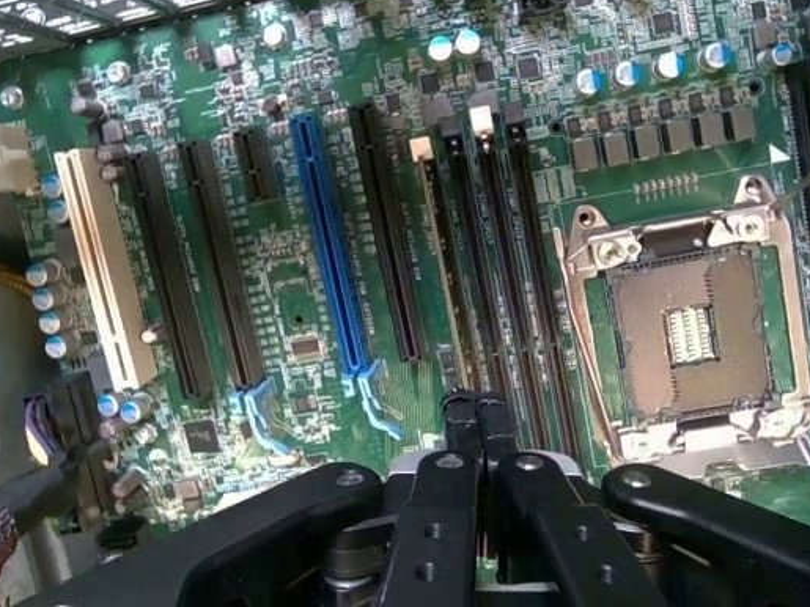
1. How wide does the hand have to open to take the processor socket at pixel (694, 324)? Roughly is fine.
I'd say 8 cm.
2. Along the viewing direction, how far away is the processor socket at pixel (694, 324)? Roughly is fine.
The camera is 21 cm from the processor socket at pixel (694, 324).
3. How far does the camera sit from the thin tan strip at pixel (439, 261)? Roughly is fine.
The thin tan strip at pixel (439, 261) sits about 22 cm away.
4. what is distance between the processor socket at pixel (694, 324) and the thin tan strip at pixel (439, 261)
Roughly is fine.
Just about 9 cm.
